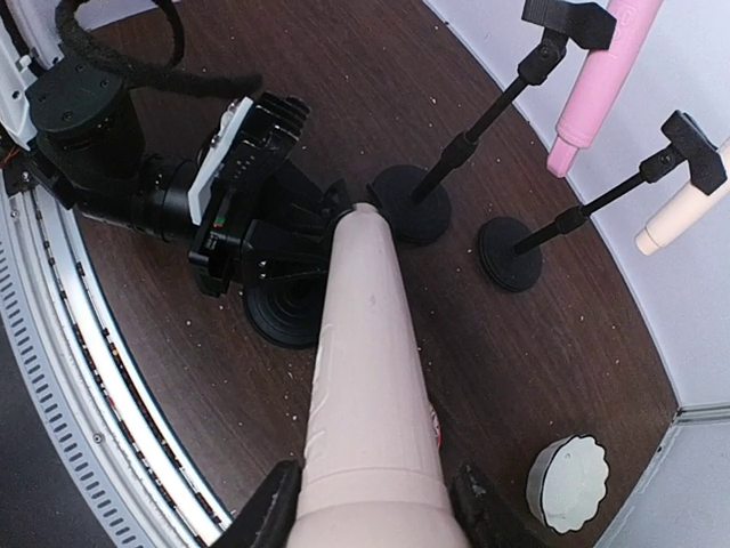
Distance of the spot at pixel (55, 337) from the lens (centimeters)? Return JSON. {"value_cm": 30.5}
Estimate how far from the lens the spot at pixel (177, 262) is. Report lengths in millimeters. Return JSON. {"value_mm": 376}
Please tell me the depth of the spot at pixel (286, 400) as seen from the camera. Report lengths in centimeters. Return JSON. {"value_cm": 37.4}
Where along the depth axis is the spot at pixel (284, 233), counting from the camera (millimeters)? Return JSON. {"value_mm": 226}
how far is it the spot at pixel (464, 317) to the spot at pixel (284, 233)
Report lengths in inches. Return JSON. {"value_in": 12.0}
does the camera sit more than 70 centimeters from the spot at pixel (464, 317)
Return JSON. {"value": false}
